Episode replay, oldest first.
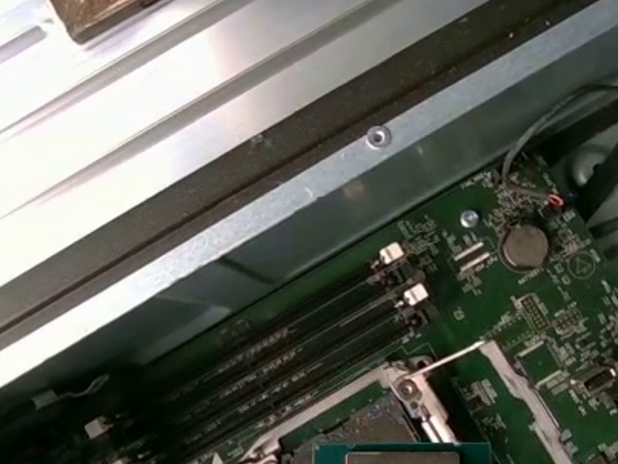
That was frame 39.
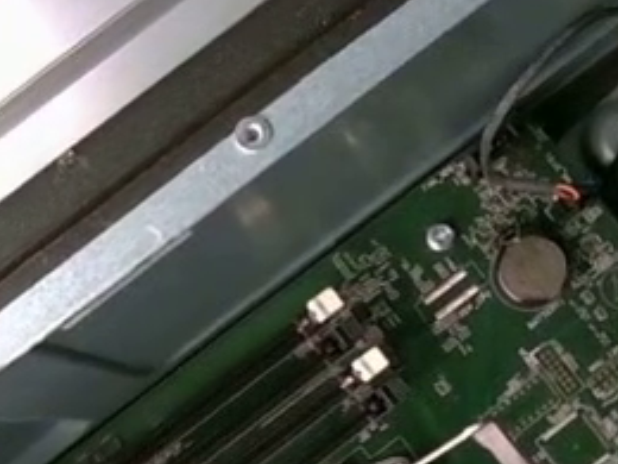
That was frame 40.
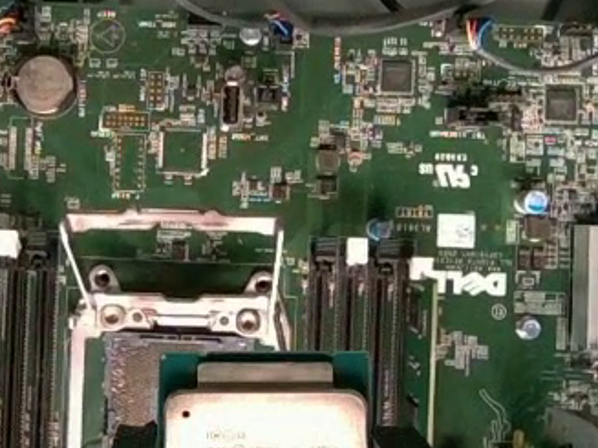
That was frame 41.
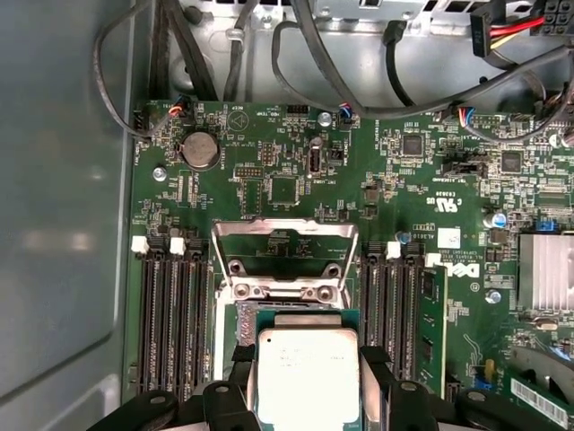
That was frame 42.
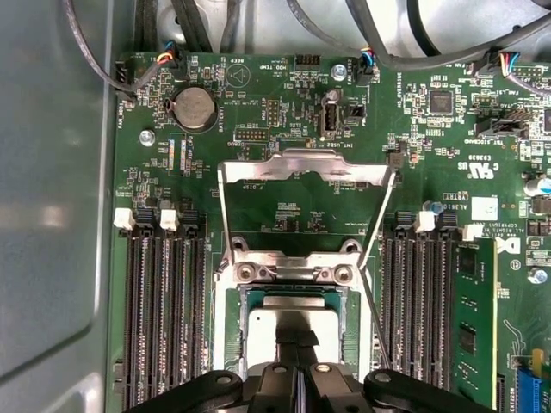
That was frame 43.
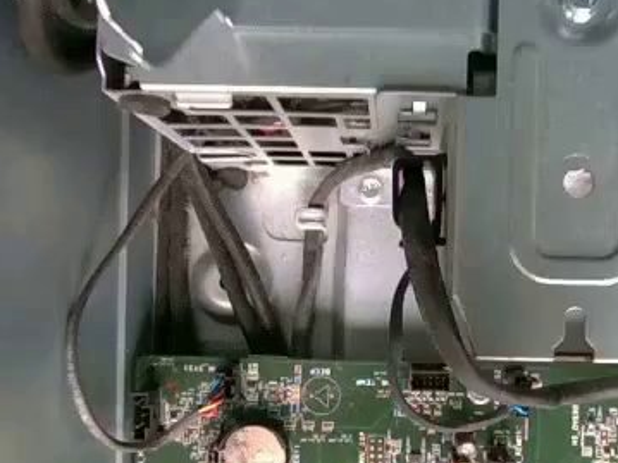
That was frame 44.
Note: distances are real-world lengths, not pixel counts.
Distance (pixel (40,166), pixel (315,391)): 10.2 cm
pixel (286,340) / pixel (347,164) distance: 6.4 cm
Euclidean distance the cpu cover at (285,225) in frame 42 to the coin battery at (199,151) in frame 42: 6.4 cm
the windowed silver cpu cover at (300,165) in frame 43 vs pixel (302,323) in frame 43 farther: pixel (302,323) in frame 43
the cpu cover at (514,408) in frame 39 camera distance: 25.8 cm
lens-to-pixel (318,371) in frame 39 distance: 27.0 cm
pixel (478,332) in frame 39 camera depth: 26.5 cm
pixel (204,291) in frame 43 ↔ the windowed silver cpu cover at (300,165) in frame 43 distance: 8.6 cm
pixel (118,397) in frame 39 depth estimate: 27.8 cm
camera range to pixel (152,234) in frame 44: 23.9 cm
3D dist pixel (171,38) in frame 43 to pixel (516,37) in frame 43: 17.2 cm
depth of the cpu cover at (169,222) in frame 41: 24.9 cm
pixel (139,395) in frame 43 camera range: 16.2 cm
